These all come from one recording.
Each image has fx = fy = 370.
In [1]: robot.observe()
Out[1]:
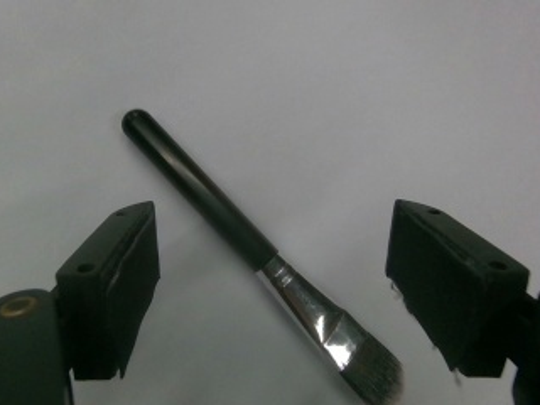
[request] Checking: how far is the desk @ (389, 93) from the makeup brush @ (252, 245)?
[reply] 3.8 inches
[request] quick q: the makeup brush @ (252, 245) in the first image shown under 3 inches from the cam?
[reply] no
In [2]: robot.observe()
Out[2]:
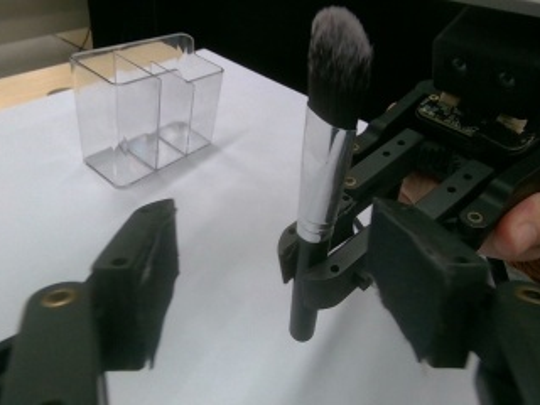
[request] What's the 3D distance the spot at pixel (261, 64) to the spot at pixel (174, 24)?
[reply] 15.3 inches
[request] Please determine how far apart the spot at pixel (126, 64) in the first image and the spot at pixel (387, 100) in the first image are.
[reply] 4.5 inches
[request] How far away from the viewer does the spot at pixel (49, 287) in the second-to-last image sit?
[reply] 4.7 inches
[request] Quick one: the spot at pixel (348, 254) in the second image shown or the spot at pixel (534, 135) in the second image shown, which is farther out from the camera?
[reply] the spot at pixel (534, 135) in the second image shown
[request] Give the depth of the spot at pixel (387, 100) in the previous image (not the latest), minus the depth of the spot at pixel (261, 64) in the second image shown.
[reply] -36.7 inches
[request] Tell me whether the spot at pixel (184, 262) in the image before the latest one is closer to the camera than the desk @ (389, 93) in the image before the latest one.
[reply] yes
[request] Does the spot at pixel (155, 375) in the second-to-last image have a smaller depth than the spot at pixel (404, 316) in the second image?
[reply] no
